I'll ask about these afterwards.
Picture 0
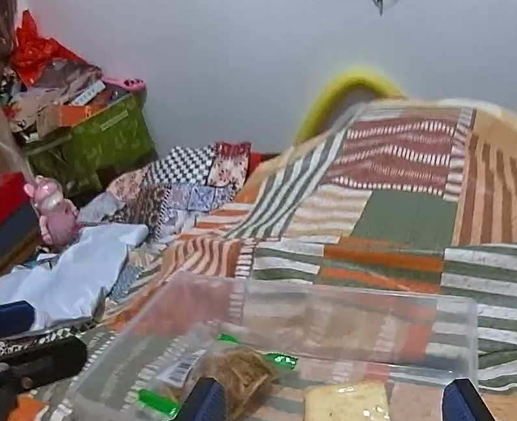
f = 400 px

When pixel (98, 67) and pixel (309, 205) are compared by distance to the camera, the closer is pixel (309, 205).
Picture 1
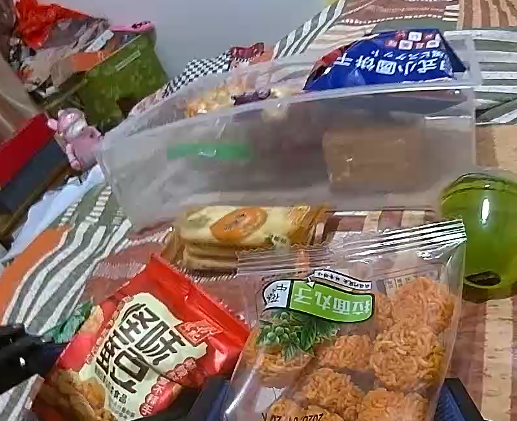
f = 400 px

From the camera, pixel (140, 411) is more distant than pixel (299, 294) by 2.1 cm.
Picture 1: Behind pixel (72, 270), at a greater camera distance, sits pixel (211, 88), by 6.8 cm.
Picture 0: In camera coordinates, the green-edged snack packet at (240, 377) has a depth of 28.2 cm.
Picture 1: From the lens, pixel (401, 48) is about 22.0 cm away.
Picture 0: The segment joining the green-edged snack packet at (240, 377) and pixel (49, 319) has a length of 56.5 cm.
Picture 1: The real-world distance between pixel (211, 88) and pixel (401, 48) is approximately 21.5 cm.
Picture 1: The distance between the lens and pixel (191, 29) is 173.3 cm.
